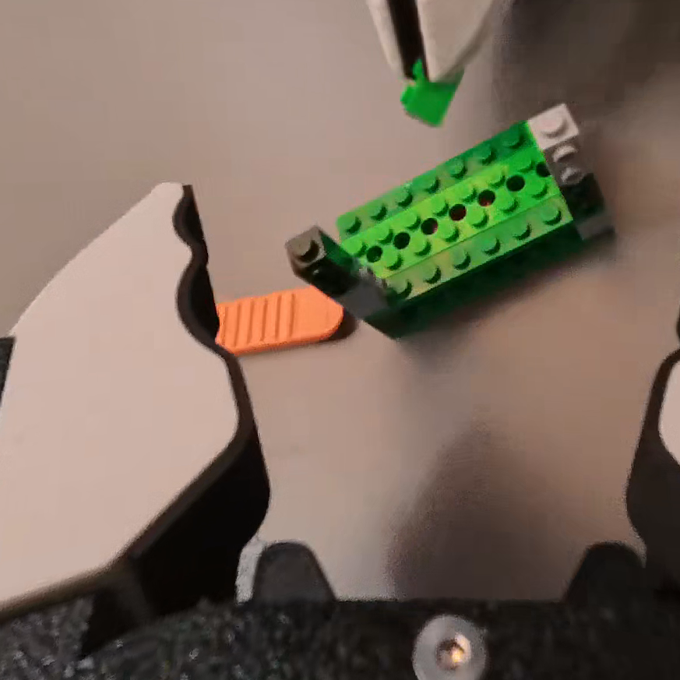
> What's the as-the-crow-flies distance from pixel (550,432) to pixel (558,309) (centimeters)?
roughly 2.9 cm
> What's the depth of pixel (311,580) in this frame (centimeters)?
roughly 6.4 cm
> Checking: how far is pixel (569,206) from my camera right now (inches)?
roughly 5.3 in
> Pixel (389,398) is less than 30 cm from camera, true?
yes
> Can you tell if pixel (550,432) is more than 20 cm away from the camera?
no
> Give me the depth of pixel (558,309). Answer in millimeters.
roughly 150 mm
